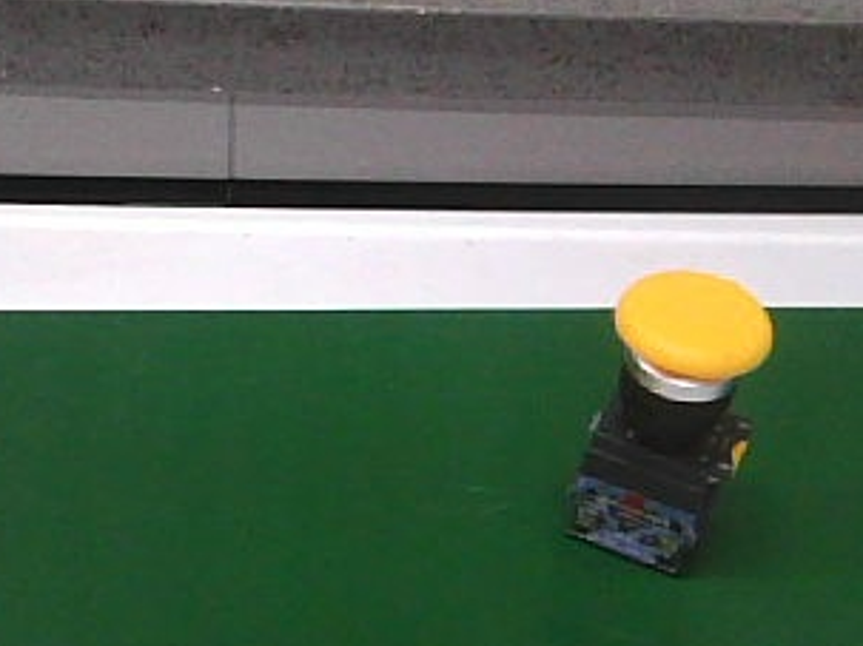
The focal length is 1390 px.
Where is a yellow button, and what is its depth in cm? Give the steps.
Pixel: (696, 328)
Endpoints: (616, 325), (770, 325)
Size in the image = 770 - 616 = 154 px
True size ~ 3.7 cm
Distance from the camera = focal length * true size / size in the image = 1390 * 3.7 / 154 = 33.4 cm
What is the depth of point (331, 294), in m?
0.570
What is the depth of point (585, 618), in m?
0.366
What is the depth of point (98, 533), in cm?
37.5
